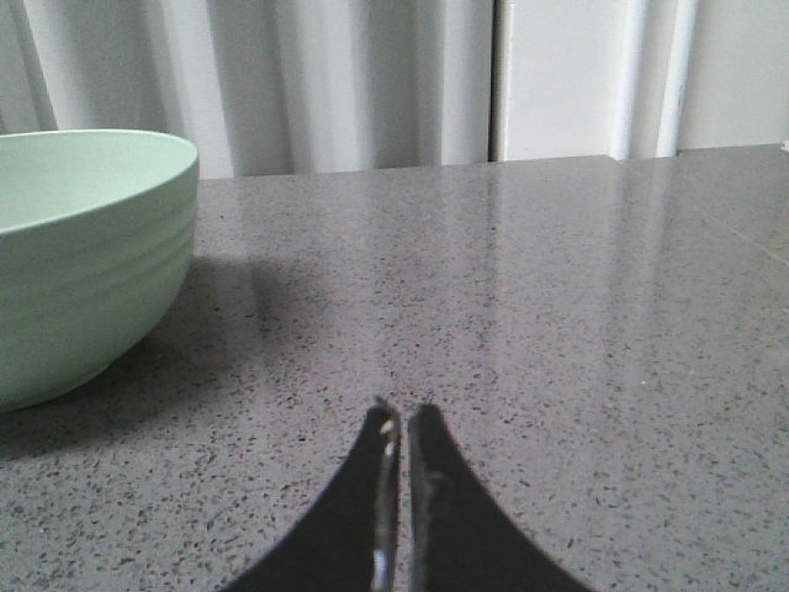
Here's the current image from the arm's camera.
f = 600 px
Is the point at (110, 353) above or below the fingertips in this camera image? above
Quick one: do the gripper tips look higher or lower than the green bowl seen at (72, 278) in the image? lower
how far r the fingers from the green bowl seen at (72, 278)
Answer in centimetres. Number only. 16.3
